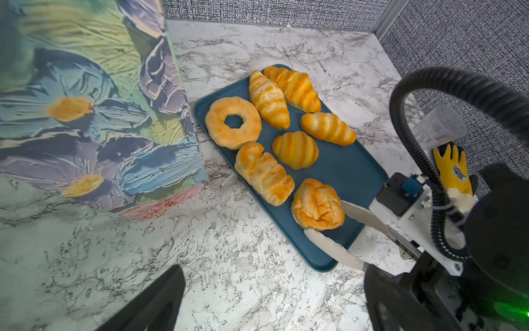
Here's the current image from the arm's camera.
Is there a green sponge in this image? No.
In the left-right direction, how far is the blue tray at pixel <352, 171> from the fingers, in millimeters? 178 to the right
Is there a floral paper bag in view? Yes.
